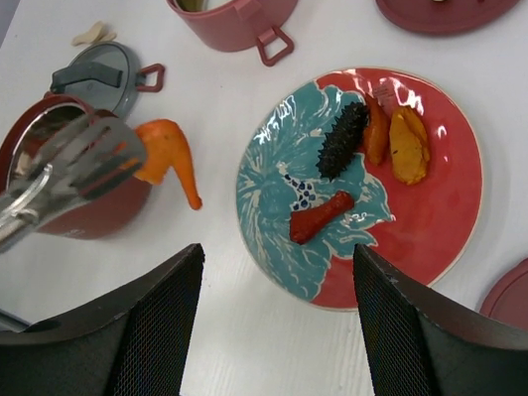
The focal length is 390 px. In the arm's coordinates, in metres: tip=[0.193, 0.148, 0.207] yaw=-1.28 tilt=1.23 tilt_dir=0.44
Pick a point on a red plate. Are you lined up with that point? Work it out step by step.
Red plate: at (436, 210)
Where the gripper would land if lowered vertically: (371, 291)
Gap right in the picture ≈ 0.059 m
Gap up in the picture ≈ 0.058 m
Picture right, in the arm's axes = (cos(yaw), sin(yaw)) = (cos(-1.28), sin(-1.28)) = (0.287, -0.958)
Picture up, in the arm's axes = (-sin(yaw), cos(yaw)) = (0.958, 0.287)
Move = gap right · picture right + gap up · picture up = 0.059 · (0.287, -0.958) + 0.058 · (0.958, 0.287) = (0.072, -0.040) m
Goal = tip + move = (0.193, 0.148) + (0.072, -0.040) = (0.265, 0.108) m
Distance to move = √(0.072² + (-0.040)²) = 0.082 m
Lined up (within 0.02 m)? 0.082 ≥ 0.02, so no
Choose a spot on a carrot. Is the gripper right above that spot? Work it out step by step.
Carrot: at (162, 136)
Where the gripper would land if lowered vertically: (371, 291)
Gap right in the picture ≈ -0.108 m
Gap up in the picture ≈ 0.095 m
Picture right, in the arm's axes = (cos(yaw), sin(yaw)) = (cos(-1.28), sin(-1.28)) = (0.287, -0.958)
Picture up, in the arm's axes = (-sin(yaw), cos(yaw)) = (0.958, 0.287)
Move = gap right · picture right + gap up · picture up = -0.108 · (0.287, -0.958) + 0.095 · (0.958, 0.287) = (0.060, 0.131) m
Goal = tip + move = (0.193, 0.148) + (0.060, 0.131) = (0.253, 0.279) m
Distance to move = √(0.060² + 0.131²) = 0.144 m
Lined up (within 0.02 m)? 0.144 ≥ 0.02, so no
